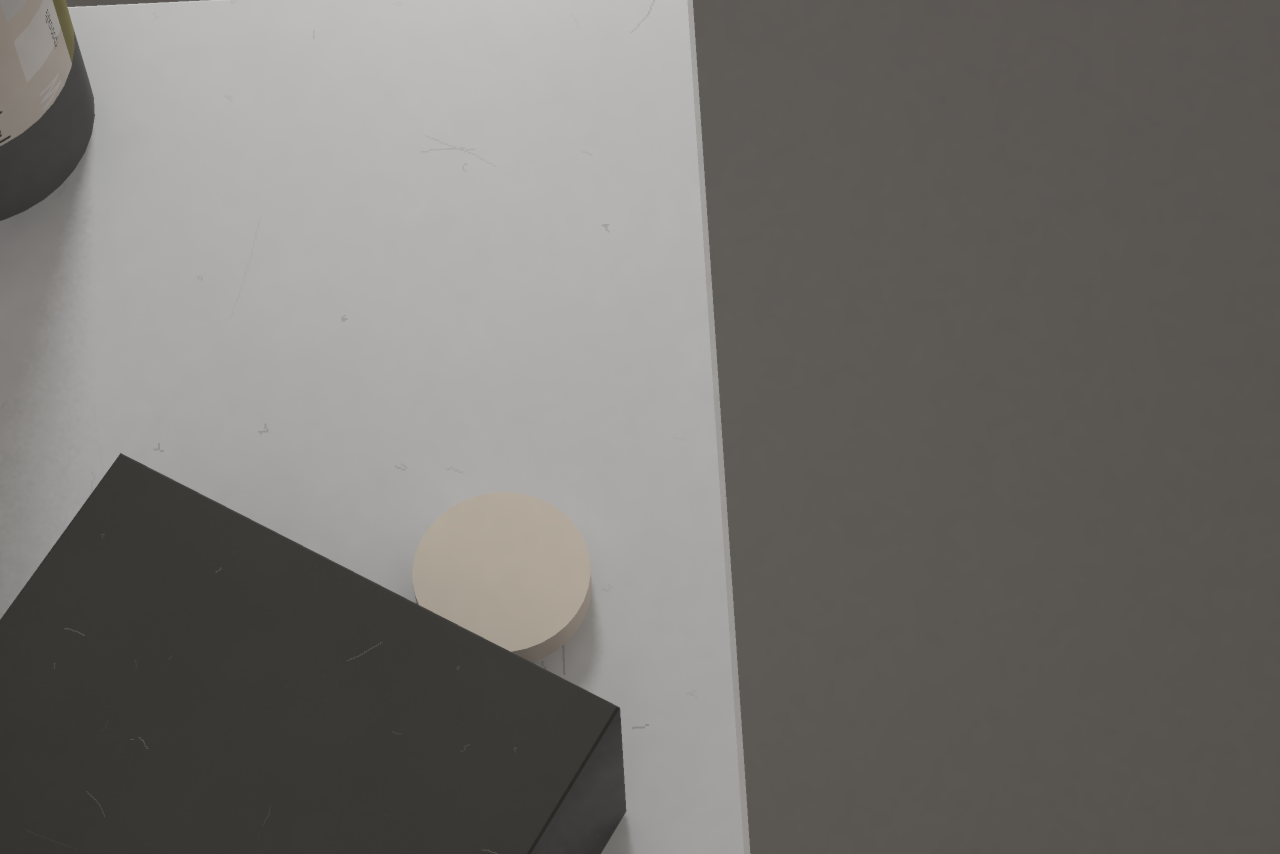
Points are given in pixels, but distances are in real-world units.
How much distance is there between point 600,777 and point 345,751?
0.075 meters

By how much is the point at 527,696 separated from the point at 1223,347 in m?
1.179

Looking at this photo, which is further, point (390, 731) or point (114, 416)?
point (114, 416)

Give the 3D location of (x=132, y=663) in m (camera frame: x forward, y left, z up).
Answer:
(0.887, 0.145, -0.068)

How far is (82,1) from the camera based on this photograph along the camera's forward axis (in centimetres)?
212.8

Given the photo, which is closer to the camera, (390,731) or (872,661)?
(390,731)

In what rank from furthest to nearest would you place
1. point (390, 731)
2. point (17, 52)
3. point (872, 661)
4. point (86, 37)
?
point (872, 661) > point (86, 37) > point (17, 52) > point (390, 731)

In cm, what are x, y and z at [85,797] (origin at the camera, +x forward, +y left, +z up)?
(86.8, 15.5, -10.4)

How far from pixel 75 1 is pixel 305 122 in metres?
1.105

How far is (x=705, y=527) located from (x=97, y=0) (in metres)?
1.243

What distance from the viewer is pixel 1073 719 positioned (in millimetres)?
1858

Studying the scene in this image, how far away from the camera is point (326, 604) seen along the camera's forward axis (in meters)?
0.895

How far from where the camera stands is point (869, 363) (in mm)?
1979

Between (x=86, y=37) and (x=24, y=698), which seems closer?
(x=24, y=698)

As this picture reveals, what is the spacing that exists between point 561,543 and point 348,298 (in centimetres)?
12.3

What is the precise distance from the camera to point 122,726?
878 millimetres

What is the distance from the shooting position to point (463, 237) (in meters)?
1.050

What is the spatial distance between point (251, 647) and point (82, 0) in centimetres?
131.8

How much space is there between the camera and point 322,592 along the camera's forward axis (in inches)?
35.32

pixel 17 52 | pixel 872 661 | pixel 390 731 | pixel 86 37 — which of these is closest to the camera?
pixel 390 731

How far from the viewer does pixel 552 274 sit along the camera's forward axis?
3.419 feet

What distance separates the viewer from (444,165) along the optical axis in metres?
1.064

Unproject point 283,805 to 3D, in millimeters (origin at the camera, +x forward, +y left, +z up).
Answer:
(866, 99, -106)
